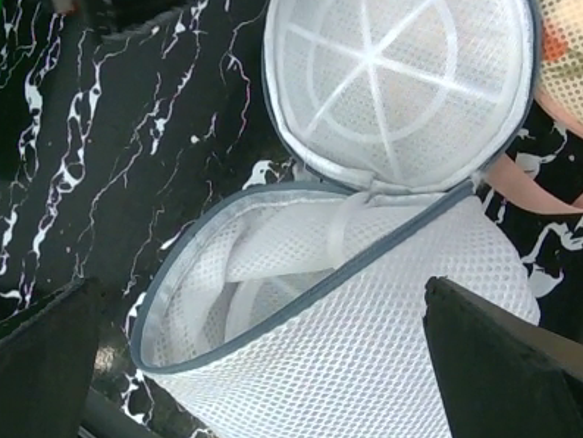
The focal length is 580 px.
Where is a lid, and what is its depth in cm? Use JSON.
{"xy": [401, 49], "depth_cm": 29.6}
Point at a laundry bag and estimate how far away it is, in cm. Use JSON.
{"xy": [278, 328], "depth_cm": 24.1}
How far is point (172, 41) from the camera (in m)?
0.409
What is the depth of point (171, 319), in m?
0.319
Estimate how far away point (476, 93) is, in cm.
28.4
